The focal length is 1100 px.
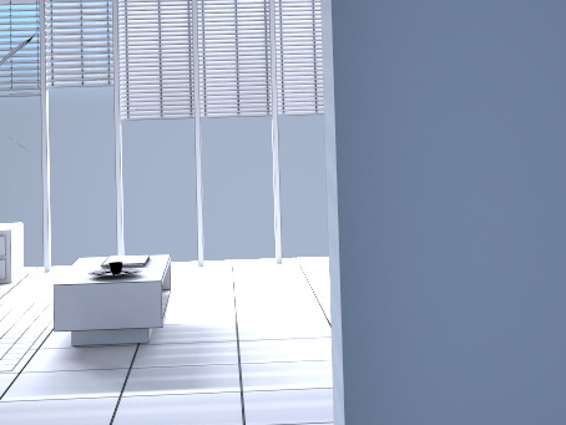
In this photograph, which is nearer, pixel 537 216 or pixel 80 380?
pixel 537 216

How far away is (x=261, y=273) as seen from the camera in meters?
9.59

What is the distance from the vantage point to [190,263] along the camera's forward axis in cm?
1032

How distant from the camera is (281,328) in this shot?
723 centimetres

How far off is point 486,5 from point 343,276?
1.08m

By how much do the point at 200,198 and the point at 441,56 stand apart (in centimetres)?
634

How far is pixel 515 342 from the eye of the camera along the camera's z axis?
396cm

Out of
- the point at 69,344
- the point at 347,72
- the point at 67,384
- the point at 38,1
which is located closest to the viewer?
the point at 347,72

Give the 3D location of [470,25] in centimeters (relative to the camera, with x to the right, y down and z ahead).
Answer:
(67, -66, 385)

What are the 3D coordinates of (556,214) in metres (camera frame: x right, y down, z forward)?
(0.97, 0.01, 3.93)

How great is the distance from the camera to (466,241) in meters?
3.92

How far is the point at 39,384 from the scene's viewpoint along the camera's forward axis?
5.95m

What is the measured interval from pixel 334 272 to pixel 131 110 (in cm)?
663

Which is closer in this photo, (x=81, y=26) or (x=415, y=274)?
(x=415, y=274)

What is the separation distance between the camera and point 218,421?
5.17 meters

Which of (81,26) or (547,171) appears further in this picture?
(81,26)

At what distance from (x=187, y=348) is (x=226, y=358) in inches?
15.0

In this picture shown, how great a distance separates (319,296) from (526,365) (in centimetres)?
446

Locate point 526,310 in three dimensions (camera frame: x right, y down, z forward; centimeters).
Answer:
(85, 34, 395)

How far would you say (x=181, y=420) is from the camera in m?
5.21

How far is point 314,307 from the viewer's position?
7.94 m

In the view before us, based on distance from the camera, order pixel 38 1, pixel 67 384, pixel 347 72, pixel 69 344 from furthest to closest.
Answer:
pixel 38 1
pixel 69 344
pixel 67 384
pixel 347 72

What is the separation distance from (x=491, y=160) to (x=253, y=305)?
14.3ft
